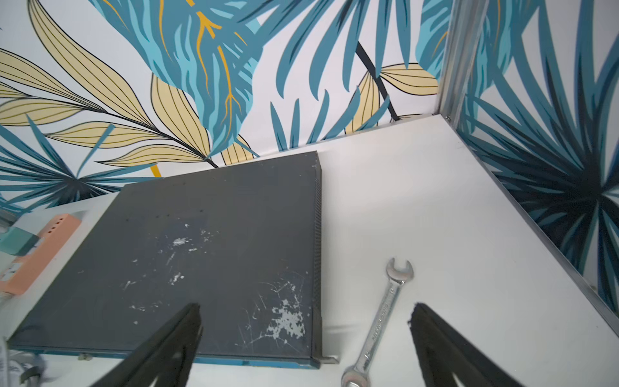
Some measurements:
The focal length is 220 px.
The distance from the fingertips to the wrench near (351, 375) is 0.180 m.
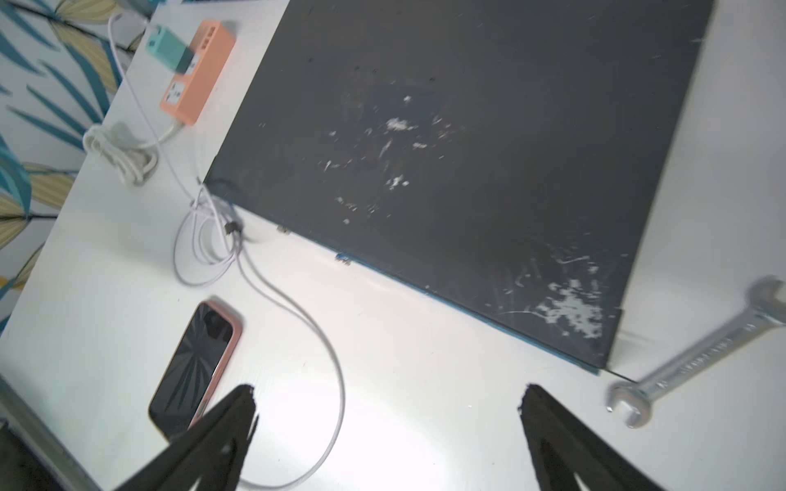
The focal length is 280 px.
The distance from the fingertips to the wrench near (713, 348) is 0.262 m.
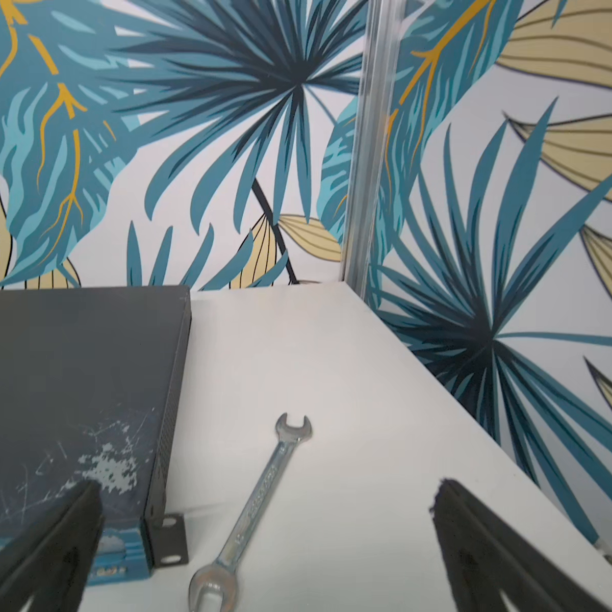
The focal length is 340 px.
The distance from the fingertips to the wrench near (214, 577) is 0.138 m.
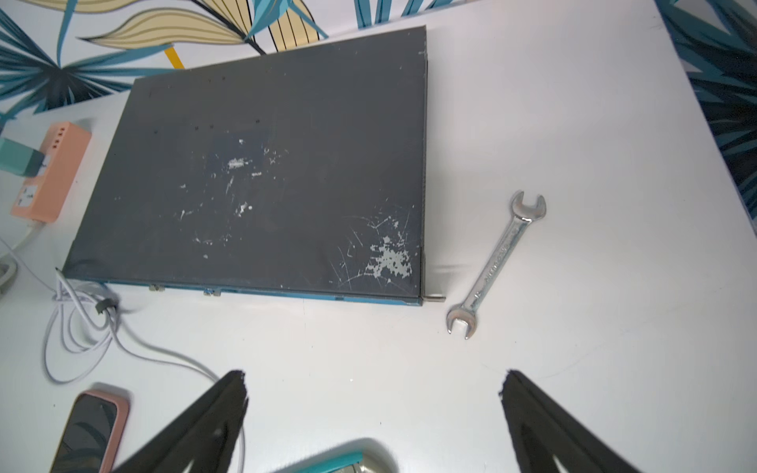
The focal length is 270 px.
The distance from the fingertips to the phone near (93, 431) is 0.403 m.
